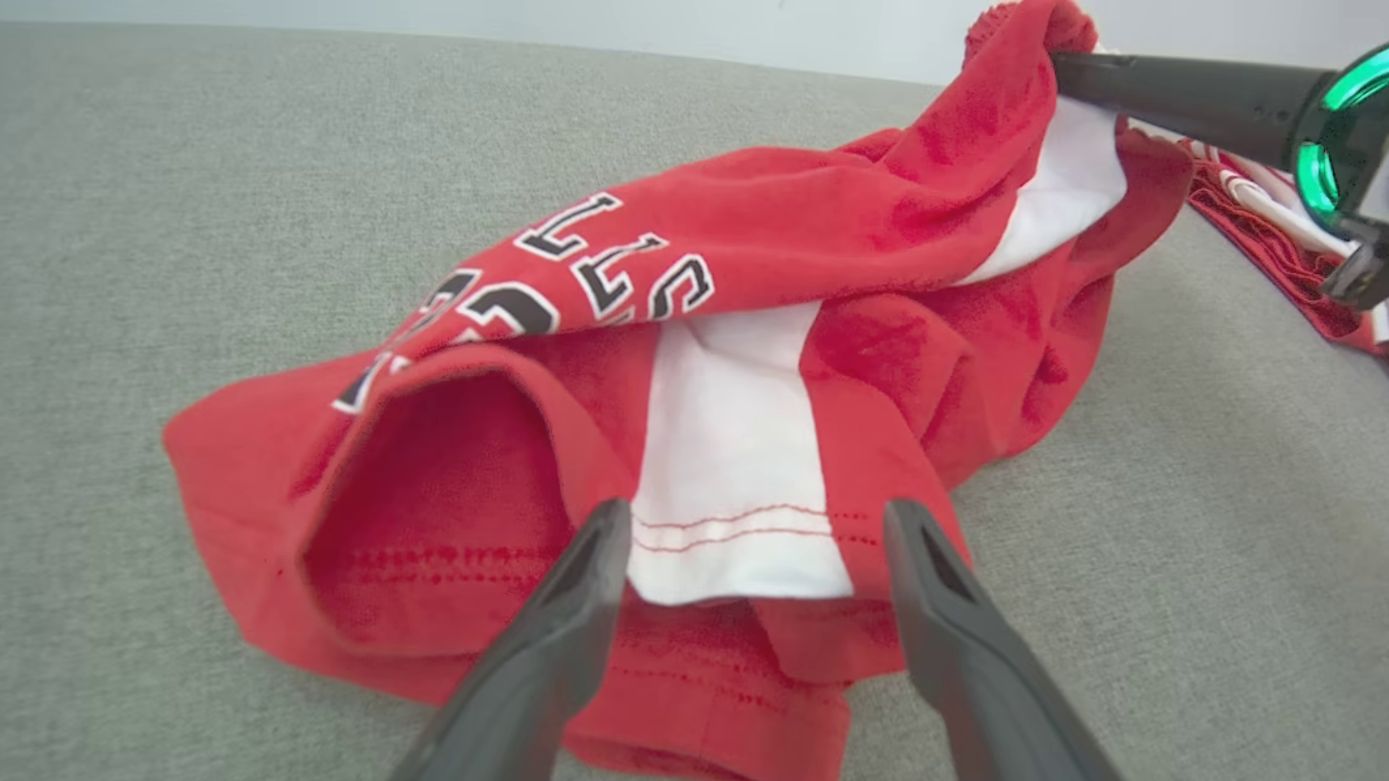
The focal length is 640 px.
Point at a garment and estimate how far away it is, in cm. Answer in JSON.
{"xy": [785, 331], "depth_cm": 13.5}
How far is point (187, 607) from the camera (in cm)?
12.0
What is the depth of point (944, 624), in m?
0.075
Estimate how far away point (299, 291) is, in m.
0.168
